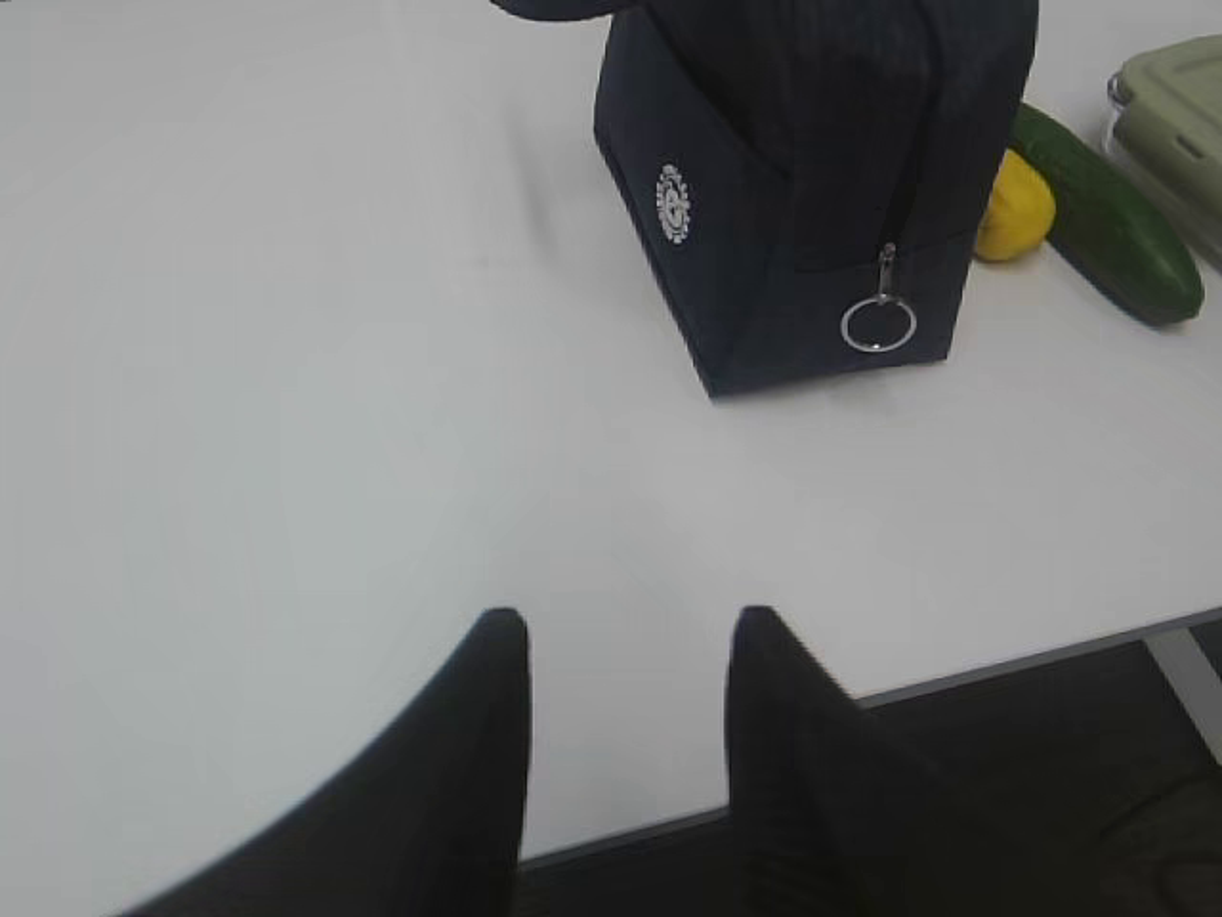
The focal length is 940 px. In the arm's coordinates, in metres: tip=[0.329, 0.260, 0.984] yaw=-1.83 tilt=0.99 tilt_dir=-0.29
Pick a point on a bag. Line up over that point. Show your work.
Bag: at (802, 190)
Where the gripper would land: (586, 902)
Error right in the picture ≈ 0.054 m
Error up in the picture ≈ 0.166 m
Picture right, in the arm's axes = (cos(yaw), sin(yaw)) = (cos(-1.83), sin(-1.83)) = (-0.256, -0.967)
Picture up, in the arm's axes = (-sin(yaw), cos(yaw)) = (0.967, -0.256)
Move = error right × picture right + error up × picture up = 0.054 × (-0.256, -0.967) + 0.166 × (0.967, -0.256) = (0.147, -0.095) m
New position = tip + move = (0.329, 0.260) + (0.147, -0.095) = (0.476, 0.165) m
Distance to move = √(0.147² + (-0.095)²) = 0.175 m
Already lined up (within 0.02 m)? 0.175 ≥ 0.02, so no
